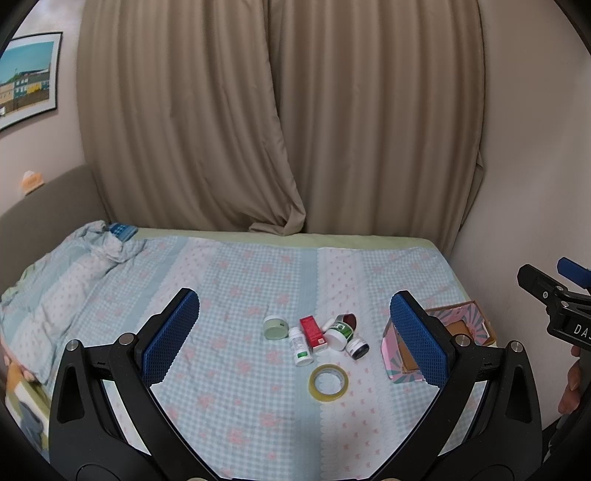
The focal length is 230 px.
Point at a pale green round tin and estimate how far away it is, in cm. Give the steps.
Position in the image: (275, 328)
Endpoints: (262, 326), (288, 331)
Apparent size = √((288 - 262)² + (331 - 326)²) = 26 px
Actual size ≈ 7.9 cm
Depth = focal length × actual size / apparent size = 230 × 7.9 / 26 = 69.9 cm
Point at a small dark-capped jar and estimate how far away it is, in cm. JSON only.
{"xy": [357, 349], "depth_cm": 55.3}
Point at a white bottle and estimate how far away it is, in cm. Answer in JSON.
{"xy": [300, 347], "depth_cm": 57.9}
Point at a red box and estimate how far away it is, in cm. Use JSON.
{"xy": [313, 334], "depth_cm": 61.5}
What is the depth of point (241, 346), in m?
0.619
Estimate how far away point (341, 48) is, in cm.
61.5
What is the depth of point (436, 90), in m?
0.629
